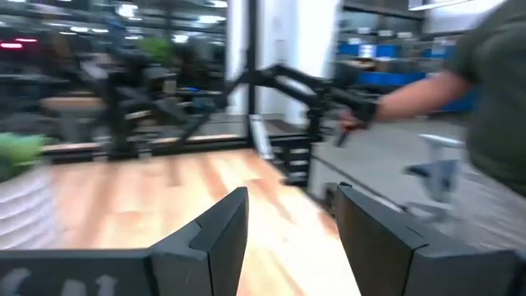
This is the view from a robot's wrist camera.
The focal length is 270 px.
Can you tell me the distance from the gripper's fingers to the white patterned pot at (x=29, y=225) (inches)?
14
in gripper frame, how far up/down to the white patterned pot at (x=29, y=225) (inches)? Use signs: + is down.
5
